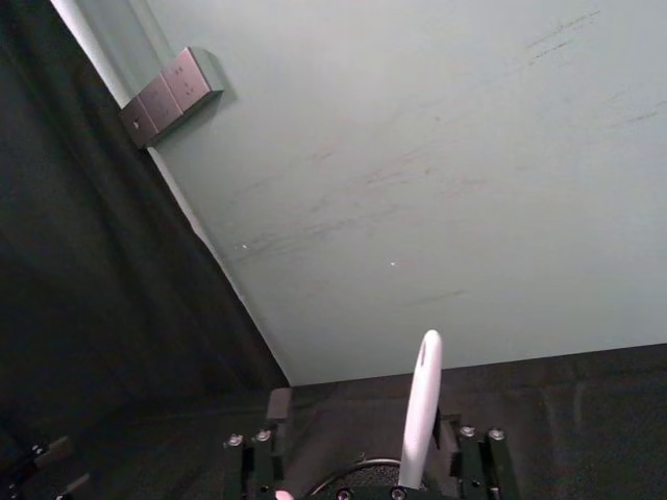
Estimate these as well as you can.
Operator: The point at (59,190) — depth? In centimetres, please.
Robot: ~83.9 centimetres
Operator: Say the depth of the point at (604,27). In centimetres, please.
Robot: ~52.3 centimetres
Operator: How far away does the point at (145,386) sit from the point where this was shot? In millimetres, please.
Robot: ~909 millimetres
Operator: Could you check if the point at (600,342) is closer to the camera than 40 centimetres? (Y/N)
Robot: N
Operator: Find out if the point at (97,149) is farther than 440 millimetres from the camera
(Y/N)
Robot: Y
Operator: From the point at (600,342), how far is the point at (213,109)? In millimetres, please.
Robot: ~831 millimetres
